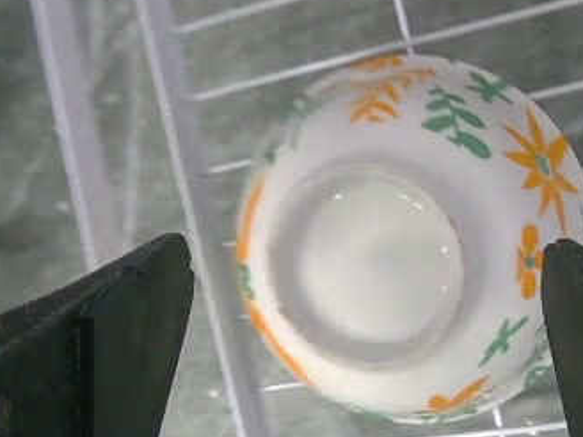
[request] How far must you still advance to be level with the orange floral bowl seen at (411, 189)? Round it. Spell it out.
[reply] one inch
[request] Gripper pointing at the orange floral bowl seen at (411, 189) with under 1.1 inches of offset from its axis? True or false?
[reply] true
